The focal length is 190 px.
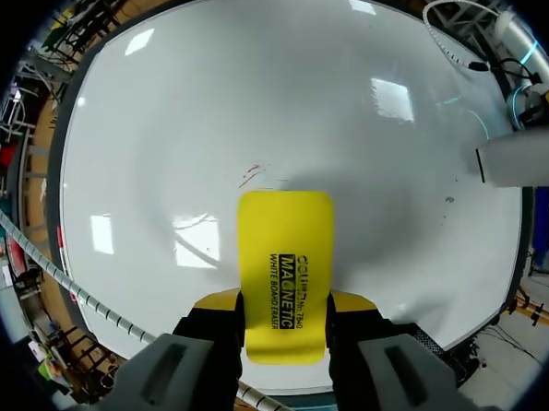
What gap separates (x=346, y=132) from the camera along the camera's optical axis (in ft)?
0.52

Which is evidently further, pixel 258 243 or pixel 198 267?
pixel 198 267

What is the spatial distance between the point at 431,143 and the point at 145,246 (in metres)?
0.32

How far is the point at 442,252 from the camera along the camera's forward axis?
15.5cm

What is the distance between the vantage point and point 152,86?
16.4 centimetres

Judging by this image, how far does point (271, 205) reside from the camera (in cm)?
9.1

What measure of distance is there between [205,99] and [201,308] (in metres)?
0.18

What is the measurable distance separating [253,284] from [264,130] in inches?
4.92

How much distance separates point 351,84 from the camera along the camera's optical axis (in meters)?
0.15

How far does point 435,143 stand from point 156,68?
0.34 m

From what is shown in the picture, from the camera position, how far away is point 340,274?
0.16m

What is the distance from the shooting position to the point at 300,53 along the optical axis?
15.6cm

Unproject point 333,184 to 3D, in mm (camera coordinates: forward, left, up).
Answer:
(159, -50, 18)

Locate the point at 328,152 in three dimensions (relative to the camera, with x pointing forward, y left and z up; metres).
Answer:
(0.158, -0.046, 0.046)

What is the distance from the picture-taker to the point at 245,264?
0.300 feet

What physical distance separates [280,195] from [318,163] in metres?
0.08

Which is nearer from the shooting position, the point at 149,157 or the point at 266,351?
the point at 266,351

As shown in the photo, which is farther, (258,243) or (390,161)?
(390,161)

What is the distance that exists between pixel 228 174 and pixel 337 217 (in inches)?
3.93

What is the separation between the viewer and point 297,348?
0.289ft

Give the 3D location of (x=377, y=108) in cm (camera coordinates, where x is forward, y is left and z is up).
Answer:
(15.5, -10.0, 9.7)
